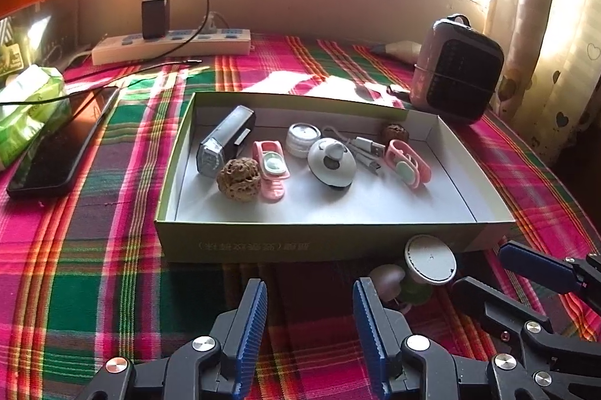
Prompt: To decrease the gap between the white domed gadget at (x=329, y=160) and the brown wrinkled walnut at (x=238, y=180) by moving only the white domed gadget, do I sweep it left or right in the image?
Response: Left.

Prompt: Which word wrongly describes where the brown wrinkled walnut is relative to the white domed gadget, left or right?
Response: Right.

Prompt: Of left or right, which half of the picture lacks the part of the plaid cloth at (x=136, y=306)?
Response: Right.

